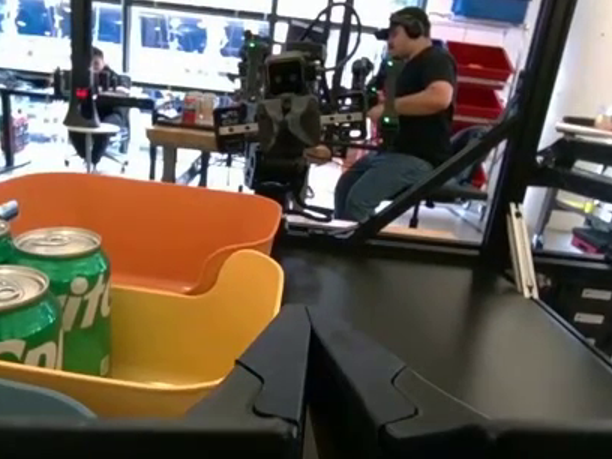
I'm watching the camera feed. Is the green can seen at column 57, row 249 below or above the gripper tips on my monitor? Above
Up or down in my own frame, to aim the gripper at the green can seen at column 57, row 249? Down
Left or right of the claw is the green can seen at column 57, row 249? Left
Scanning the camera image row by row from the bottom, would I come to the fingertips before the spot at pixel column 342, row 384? No
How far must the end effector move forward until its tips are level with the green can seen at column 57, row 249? 19.5 cm
